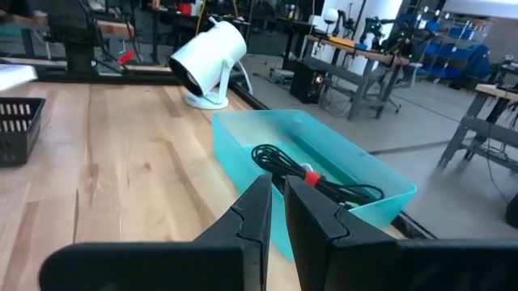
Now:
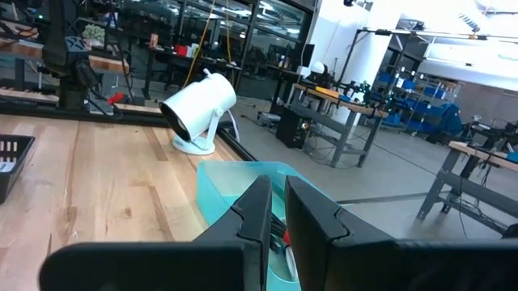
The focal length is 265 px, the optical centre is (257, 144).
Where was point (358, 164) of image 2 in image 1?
[376, 116]
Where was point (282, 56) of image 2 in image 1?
[292, 6]
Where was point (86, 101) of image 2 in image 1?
[93, 63]
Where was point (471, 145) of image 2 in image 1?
[501, 86]
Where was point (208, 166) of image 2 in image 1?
[222, 117]
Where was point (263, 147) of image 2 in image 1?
[277, 105]
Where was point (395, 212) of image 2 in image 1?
[415, 162]
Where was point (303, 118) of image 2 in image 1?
[317, 71]
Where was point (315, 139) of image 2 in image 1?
[331, 93]
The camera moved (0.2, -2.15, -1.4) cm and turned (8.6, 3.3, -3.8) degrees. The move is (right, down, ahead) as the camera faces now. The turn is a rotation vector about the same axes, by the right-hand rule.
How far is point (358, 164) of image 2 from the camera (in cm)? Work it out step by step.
Same point in image 1: (376, 116)
Lens distortion: small
With the camera's turn undone = (376, 116) rotated by (-8.6, -3.3, 3.8) degrees = (358, 163)
Disparity in y = 163 − 164 = -1 px, too small to triangulate
Estimated depth ≈ 374.5 cm
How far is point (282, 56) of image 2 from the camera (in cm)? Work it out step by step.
Same point in image 1: (292, 6)
Lens distortion: small
With the camera's turn undone = (292, 6) rotated by (-8.6, -3.3, 3.8) degrees = (282, 56)
Disparity in x = 282 − 282 = 0 px, too small to triangulate
Estimated depth ≈ 464.3 cm
